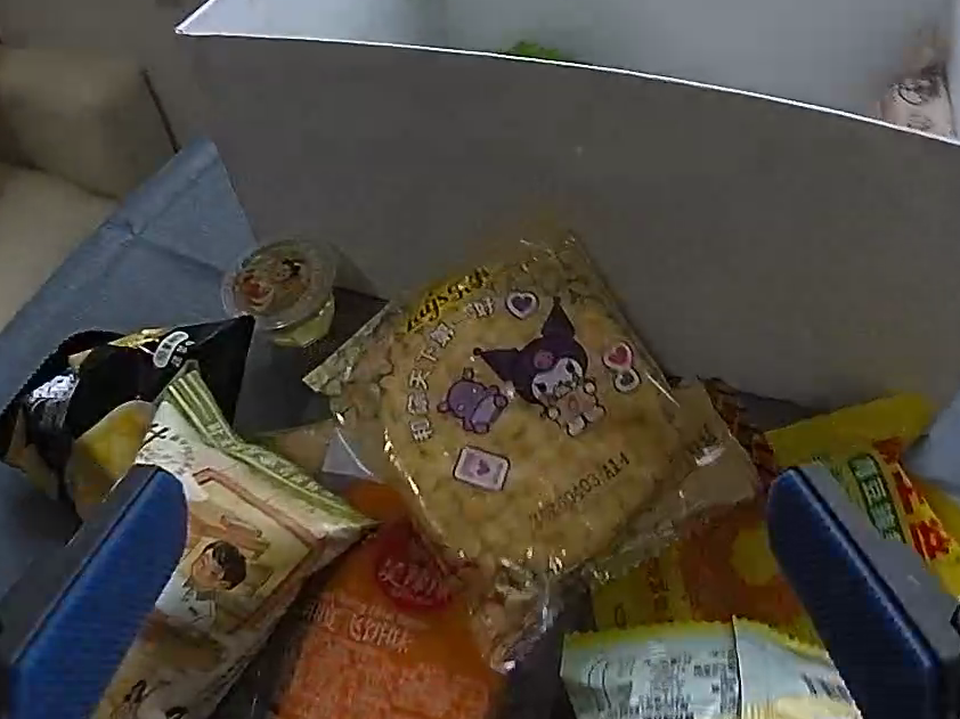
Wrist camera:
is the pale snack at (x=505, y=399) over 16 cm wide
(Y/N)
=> N
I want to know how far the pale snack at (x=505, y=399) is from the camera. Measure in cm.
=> About 17.4 cm from the camera.
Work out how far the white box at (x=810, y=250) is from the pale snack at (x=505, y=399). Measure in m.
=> Estimated: 0.094 m.
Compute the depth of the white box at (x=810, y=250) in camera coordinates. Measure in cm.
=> The camera is 17.9 cm from the white box at (x=810, y=250).
